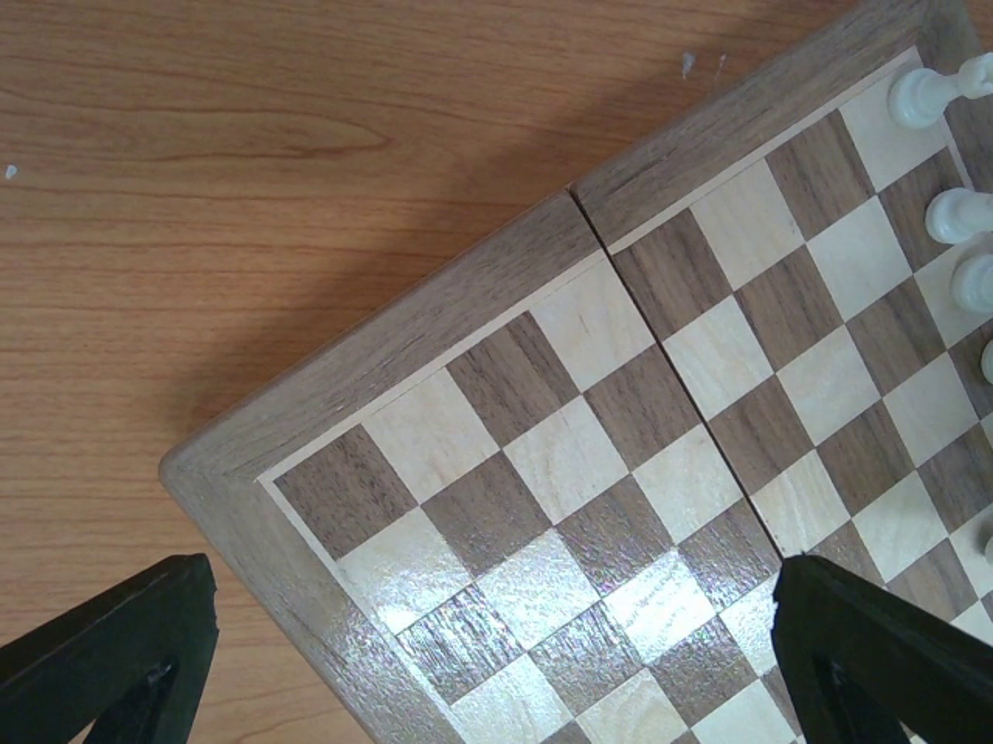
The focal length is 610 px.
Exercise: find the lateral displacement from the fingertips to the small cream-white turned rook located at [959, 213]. 5.8 in right, more or less.
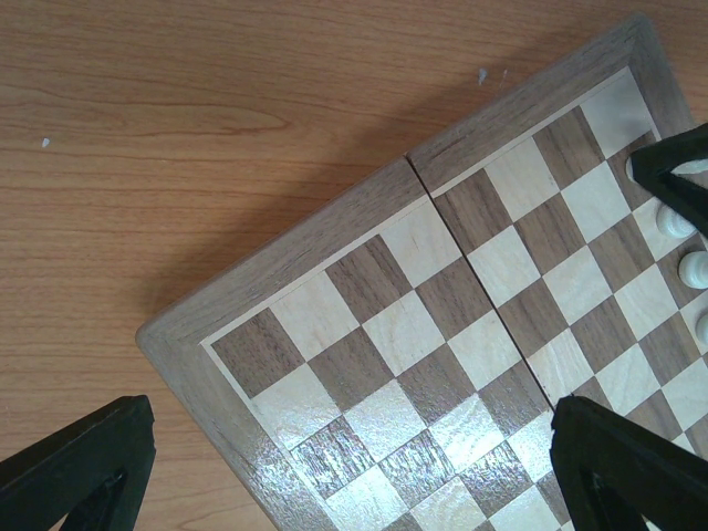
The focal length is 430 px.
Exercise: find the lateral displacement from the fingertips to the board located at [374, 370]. 0.4 in right, more or less.
